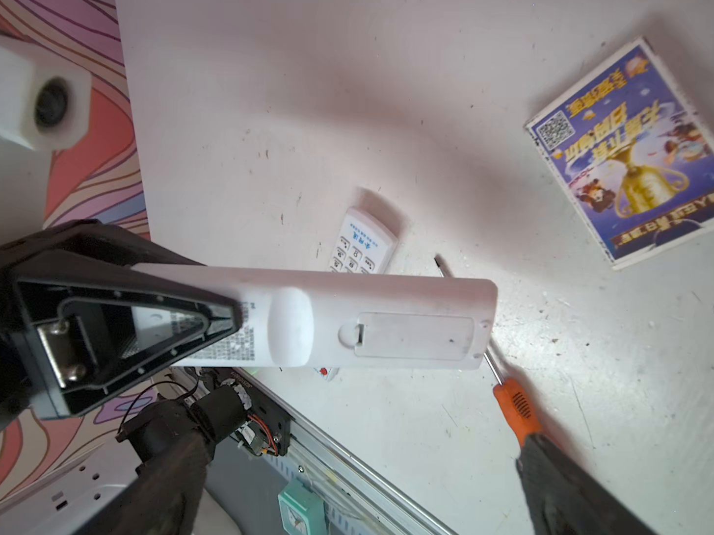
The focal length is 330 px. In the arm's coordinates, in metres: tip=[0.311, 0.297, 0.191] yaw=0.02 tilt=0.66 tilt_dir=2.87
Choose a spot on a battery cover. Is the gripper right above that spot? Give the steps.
Battery cover: pixel (412, 334)
Where the gripper would land: (465, 331)
Gap right in the image: about -0.021 m
Gap up in the image: about -0.002 m
Image right, in the arm's axes = (cos(yaw), sin(yaw)) = (cos(0.02), sin(0.02)) = (1.000, 0.020)
Image up, in the arm's axes = (-sin(yaw), cos(yaw)) = (-0.020, 1.000)
Move = gap right * image right + gap up * image up = -0.021 * (1.000, 0.020) + (-0.002) * (-0.020, 1.000) = (-0.021, -0.002) m
Goal = tip + move = (0.311, 0.297) + (-0.021, -0.002) = (0.290, 0.295) m
Distance to move = sqrt((-0.021)^2 + (-0.002)^2) = 0.021 m
Lined up (within 0.02 m)? 0.021 >= 0.02, so no
